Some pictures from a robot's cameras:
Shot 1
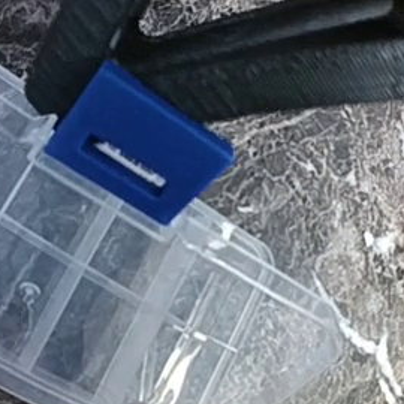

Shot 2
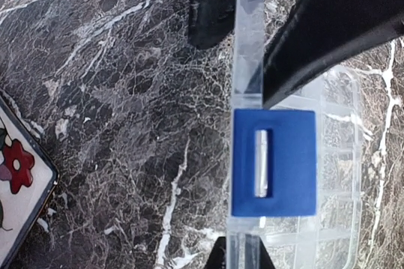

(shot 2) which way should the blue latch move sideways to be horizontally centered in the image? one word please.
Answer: left
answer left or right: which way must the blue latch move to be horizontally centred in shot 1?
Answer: right
